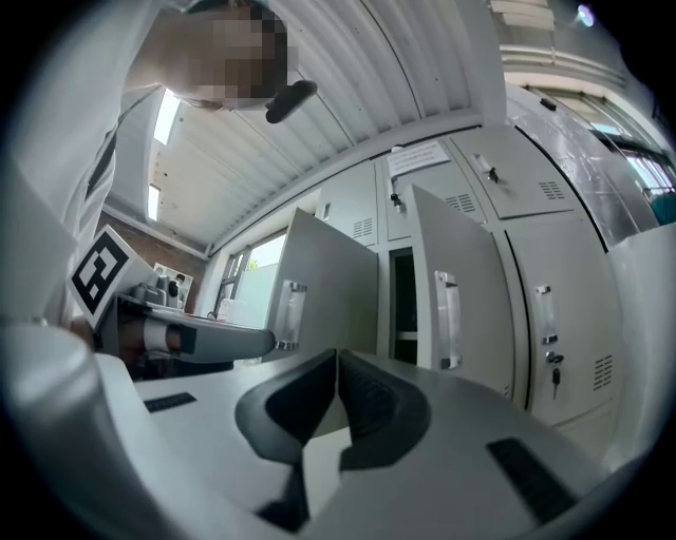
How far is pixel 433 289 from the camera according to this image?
0.15m

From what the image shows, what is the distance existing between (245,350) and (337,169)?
1841 millimetres

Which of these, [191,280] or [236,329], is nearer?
[236,329]

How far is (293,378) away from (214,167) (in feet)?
8.72

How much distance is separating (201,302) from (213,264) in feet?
2.94

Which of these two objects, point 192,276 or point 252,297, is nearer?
point 252,297

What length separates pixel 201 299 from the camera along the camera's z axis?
284.2 centimetres

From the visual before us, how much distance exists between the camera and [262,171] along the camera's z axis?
176.4cm

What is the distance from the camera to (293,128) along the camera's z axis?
4.225 feet

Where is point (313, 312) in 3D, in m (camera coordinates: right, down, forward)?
(-0.045, 0.075, 0.261)

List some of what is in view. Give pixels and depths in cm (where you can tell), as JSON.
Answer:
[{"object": "key", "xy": [556, 375]}, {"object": "handle", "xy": [446, 307], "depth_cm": 15.3}]

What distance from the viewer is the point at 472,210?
320mm

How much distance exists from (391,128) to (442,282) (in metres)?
1.85

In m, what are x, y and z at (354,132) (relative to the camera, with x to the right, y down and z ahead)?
(0.149, -1.399, 1.335)

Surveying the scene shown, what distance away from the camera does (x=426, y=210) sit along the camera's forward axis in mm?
198

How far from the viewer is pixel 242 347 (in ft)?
0.35

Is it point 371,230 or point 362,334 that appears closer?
point 362,334

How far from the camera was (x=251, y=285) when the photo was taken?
2381mm
